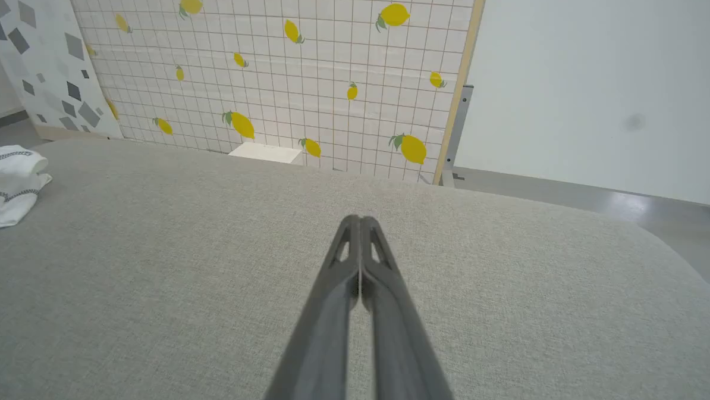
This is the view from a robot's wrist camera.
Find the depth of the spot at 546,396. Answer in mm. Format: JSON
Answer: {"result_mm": 212}
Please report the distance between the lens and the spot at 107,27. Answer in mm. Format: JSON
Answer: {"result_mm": 905}
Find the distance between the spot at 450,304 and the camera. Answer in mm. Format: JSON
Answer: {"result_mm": 265}
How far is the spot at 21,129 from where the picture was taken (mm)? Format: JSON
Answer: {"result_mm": 1370}
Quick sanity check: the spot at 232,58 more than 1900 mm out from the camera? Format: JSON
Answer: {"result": false}
